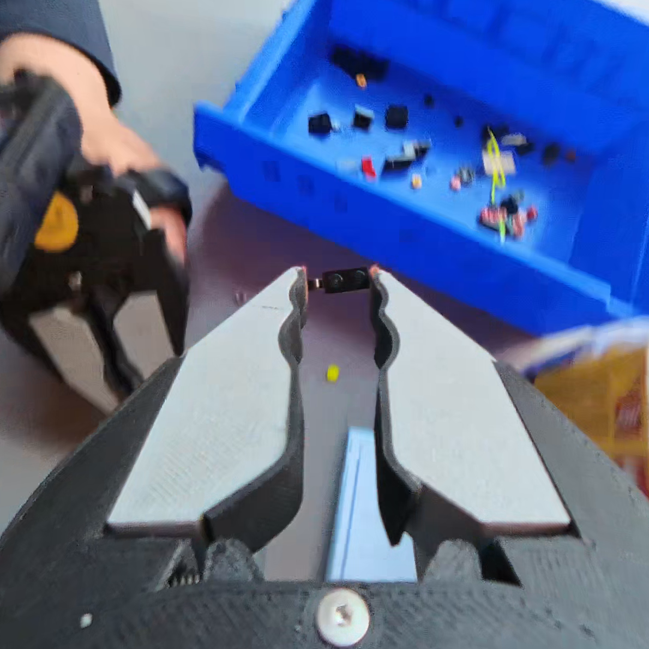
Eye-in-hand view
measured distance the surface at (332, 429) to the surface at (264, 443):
9 inches
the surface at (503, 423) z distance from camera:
3 inches
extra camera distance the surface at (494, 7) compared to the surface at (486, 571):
10 inches
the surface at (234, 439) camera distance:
3 inches
